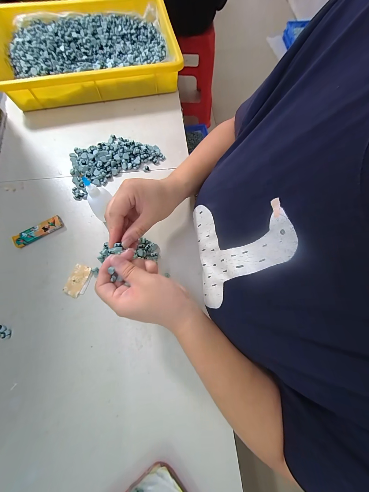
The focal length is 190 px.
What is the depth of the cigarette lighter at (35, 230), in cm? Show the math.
Edges: (13, 244), (61, 220)
Real size ≈ 9.2 cm
Size in pixels = √((61 - 13)² + (244 - 220)²) = 54 px
Distance from the camera = focal length × real size / size in pixels = 190 × 9.2 / 54 = 32.4 cm
